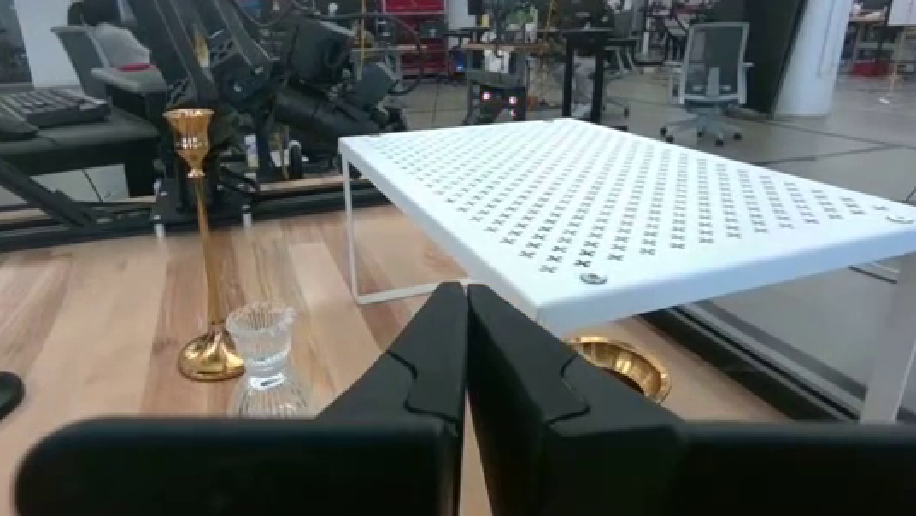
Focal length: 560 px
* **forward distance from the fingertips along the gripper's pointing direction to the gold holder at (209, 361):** 25 centimeters
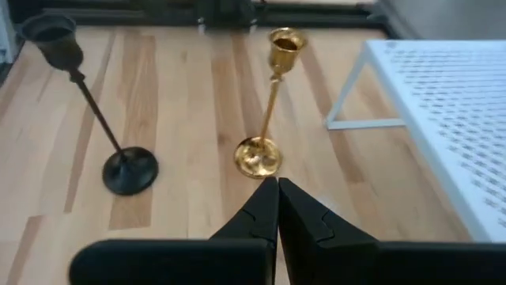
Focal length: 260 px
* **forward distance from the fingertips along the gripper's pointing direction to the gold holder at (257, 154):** 23 centimeters
